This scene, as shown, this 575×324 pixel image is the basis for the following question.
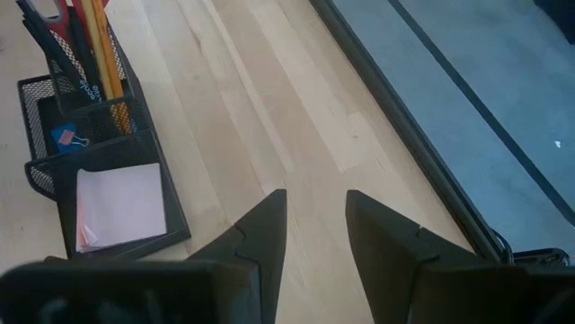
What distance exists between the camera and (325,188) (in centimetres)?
32.6

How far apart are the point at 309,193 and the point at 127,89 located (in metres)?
0.207

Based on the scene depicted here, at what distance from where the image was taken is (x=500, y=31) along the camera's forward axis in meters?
1.781

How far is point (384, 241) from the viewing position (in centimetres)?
7.3

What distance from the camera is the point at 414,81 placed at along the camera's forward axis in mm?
1498

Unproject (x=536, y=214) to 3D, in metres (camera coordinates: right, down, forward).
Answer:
(1.110, 0.241, 1.297)

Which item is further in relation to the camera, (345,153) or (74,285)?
(345,153)

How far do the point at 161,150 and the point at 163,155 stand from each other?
0.033 ft

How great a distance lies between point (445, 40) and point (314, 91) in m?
1.662

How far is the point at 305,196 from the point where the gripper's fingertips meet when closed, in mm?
210

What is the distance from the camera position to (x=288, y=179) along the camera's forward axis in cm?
32.4

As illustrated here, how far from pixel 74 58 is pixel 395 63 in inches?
60.56

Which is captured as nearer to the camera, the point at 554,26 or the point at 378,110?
the point at 378,110

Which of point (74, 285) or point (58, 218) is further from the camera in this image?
point (58, 218)

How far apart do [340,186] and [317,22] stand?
0.253m

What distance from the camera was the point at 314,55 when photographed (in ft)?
1.321

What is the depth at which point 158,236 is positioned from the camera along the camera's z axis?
0.874 ft

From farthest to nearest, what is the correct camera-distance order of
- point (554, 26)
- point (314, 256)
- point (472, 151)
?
point (554, 26) > point (472, 151) > point (314, 256)

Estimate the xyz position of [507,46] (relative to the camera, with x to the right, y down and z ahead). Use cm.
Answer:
(130.4, -67.9, 173.1)

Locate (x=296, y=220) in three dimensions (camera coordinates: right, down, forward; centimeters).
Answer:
(0.8, 6.2, 30.7)

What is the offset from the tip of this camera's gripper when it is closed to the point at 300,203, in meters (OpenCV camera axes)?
(0.003, 0.027, 0.205)

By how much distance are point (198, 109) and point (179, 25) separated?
5.33 inches

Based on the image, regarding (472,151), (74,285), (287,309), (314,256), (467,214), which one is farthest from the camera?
(472,151)

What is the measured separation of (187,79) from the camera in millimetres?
357

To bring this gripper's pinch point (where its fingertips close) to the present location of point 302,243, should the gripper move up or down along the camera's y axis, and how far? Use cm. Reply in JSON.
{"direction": "down", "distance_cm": 6.5}

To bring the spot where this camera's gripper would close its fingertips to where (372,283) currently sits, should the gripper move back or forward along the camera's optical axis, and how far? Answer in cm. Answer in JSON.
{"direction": "back", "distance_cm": 2.7}

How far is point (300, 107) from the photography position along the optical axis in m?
0.365
